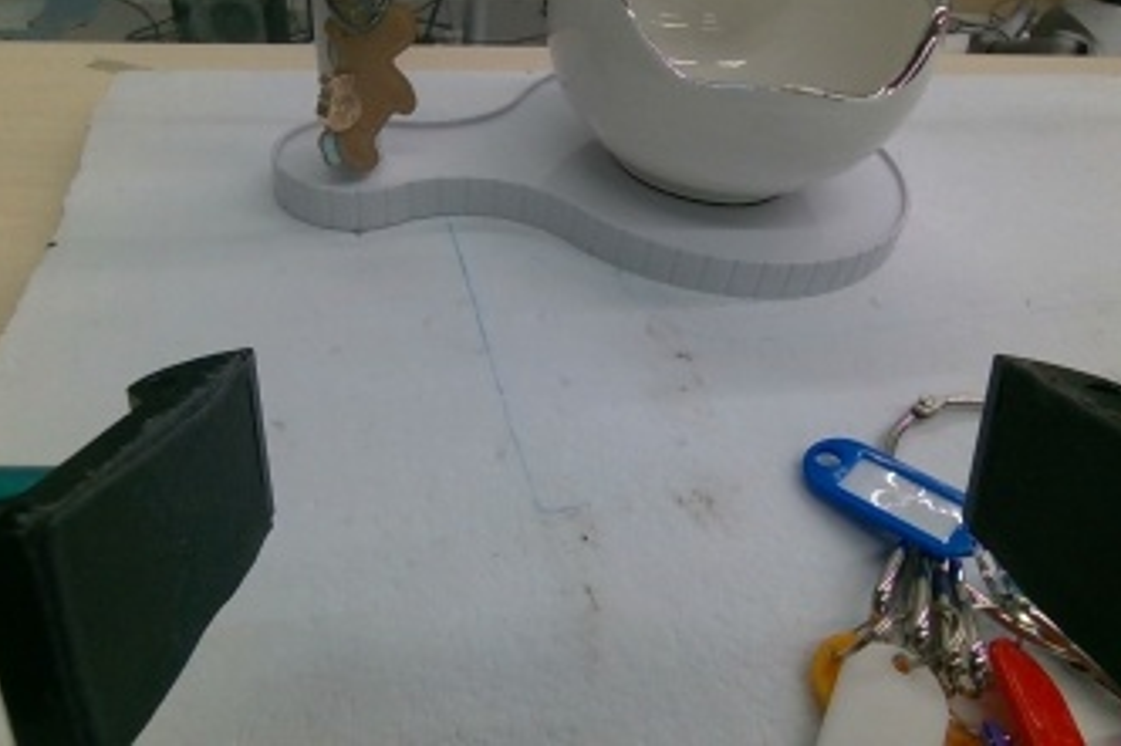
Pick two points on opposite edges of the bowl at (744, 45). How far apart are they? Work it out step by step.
Actual size ~ 11.9 cm
Edges: (555, 69), (930, 69)
Apparent size = 930 - 555 = 375 px
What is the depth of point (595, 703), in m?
0.151
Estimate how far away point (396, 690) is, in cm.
14.8
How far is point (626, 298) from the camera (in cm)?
24.8
